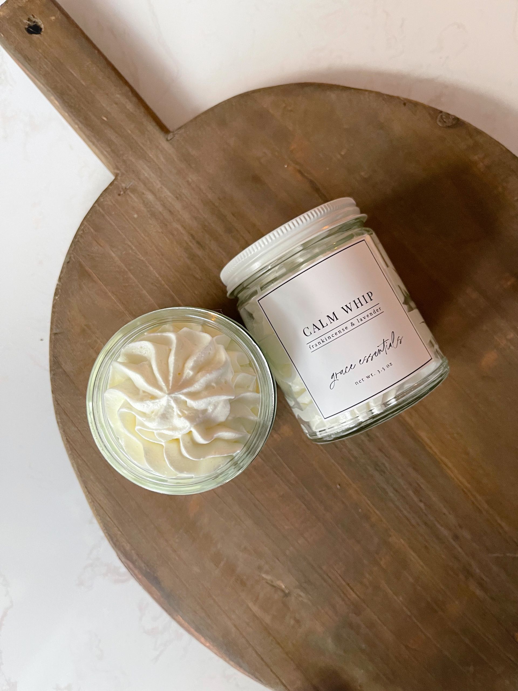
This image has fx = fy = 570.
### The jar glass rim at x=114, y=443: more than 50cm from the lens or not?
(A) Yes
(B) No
B

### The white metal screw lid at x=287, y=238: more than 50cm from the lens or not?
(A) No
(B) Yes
A

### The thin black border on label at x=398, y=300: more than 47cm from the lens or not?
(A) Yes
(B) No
B

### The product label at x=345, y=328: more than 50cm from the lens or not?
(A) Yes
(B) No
B

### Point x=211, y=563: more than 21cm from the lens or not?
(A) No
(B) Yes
B

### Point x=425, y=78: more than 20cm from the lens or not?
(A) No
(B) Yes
B

